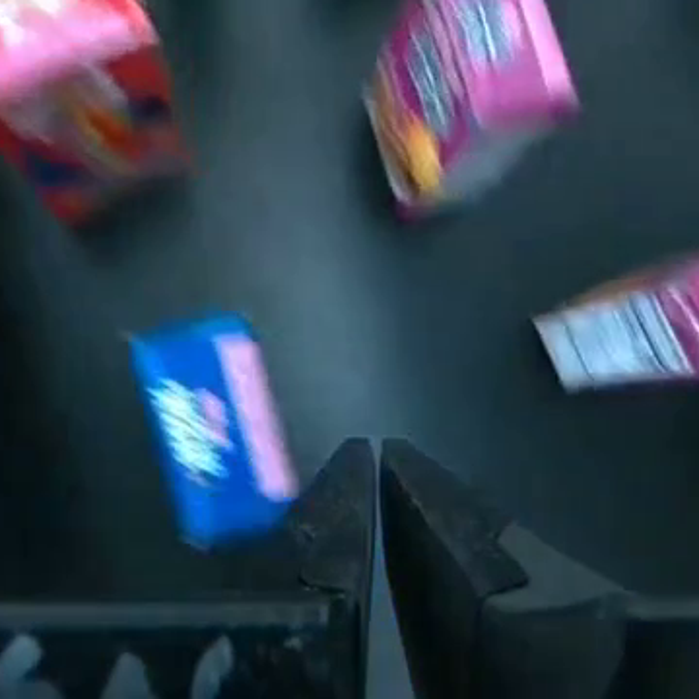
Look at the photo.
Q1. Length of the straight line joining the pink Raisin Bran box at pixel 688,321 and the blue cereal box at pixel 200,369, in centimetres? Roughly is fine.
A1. 18cm

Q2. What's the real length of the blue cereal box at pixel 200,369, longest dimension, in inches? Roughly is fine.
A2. 3in

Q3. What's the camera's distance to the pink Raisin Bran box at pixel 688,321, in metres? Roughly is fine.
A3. 0.24m

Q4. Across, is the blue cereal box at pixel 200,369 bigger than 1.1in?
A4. Yes

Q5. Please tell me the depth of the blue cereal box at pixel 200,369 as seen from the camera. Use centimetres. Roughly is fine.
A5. 21cm

